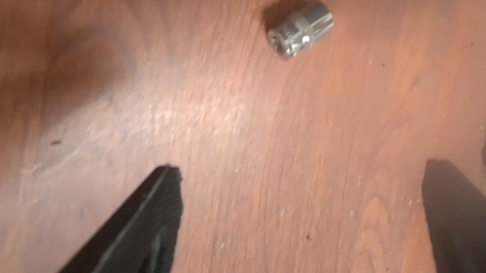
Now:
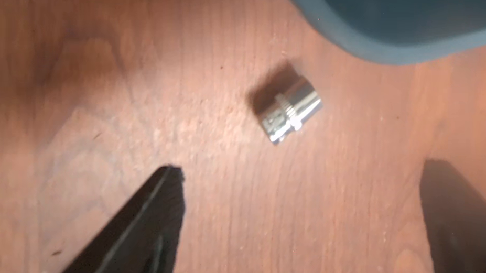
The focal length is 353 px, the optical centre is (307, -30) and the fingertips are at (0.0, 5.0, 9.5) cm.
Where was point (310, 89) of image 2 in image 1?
[324, 11]
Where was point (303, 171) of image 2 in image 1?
[300, 100]
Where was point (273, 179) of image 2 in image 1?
[274, 103]
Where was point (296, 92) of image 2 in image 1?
[309, 12]
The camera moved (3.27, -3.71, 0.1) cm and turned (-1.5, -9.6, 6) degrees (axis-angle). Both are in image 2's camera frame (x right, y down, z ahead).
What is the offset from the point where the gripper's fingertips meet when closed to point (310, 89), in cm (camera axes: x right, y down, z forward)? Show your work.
Match in image 1: (324, 11)
Lens distortion: small
With the camera's turn undone = (324, 11) rotated by (1.5, 9.6, -6) degrees = (388, -3)
Disparity in y = -3 − 89 = -92 px
Pixels from centre = -3 − (-30) = 27 px
Depth = (focal length × move down − pixels from centre × move ahead) ÷ disparity = (353 × (-3.71) − 27 × 0.1) ÷ (-92) = (-1309.63 − 2.7) ÷ (-92) = -1312.33 ÷ (-92) = 14.3 cm
Right of the camera ≈ 0.1 cm
Down from the camera ≈ 4.5 cm
Offset = (right, down, depth) − fingertips = (0.1, 4.5, 14.3) − (0.0, 5.0, 9.5) = (0.1, -0.5, 4.8) cm
Between the fingers? no
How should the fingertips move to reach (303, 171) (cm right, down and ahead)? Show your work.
Match in image 1: (300, 100)
Lens distortion: small
With the camera's turn undone = (300, 100) rotated by (1.5, 9.6, -6) degrees = (373, 88)
Disparity in y = 88 − 171 = -83 px
Pixels from centre = 88 − (-30) = 118 px
Depth = (focal length × move down − pixels from centre × move ahead) ÷ disparity = (353 × (-3.71) − 118 × 0.1) ÷ (-83) = (-1309.63 − 11.8) ÷ (-83) = -1321.43 ÷ (-83) = 15.9 cm
Right of the camera ≈ -0.2 cm
Down from the camera ≈ 8.5 cm
Offset = (right, down, depth) − fingertips = (-0.2, 8.5, 15.9) − (0.0, 5.0, 9.5) = (-0.2, 3.5, 6.4) cm
Between the fingers? no
